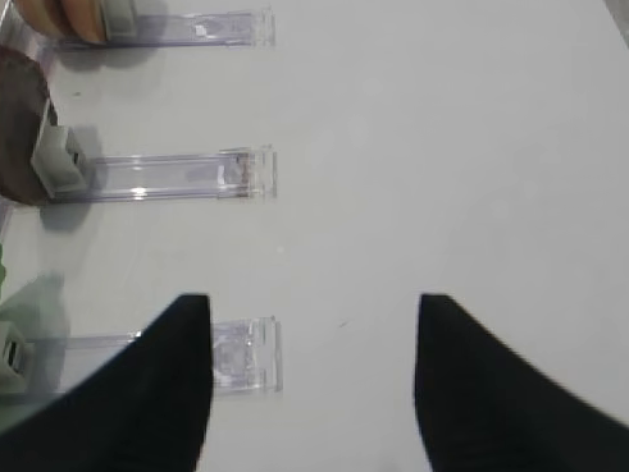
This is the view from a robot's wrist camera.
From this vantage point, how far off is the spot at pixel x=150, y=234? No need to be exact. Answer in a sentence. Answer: I'd estimate 0.36m.
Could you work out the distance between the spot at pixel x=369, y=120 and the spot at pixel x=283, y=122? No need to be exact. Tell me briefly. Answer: About 0.06m.
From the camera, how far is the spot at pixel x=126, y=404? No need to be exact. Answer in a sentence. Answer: It's 0.08m away.
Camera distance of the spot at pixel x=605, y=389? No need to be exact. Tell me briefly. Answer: About 0.32m from the camera.
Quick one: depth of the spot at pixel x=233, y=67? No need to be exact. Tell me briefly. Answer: Depth: 0.45m.
